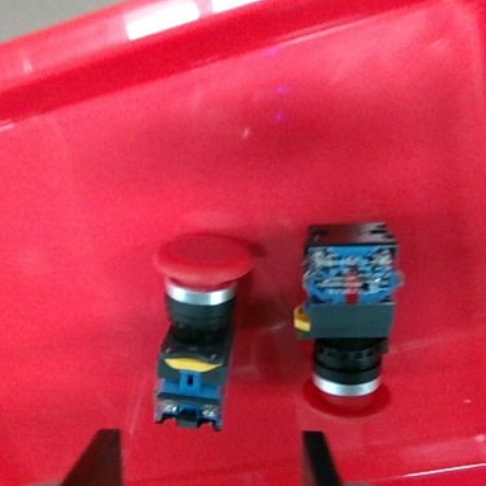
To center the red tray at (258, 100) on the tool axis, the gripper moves 0.017 meters to the right and 0.124 meters up.
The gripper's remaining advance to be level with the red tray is 0.036 meters.
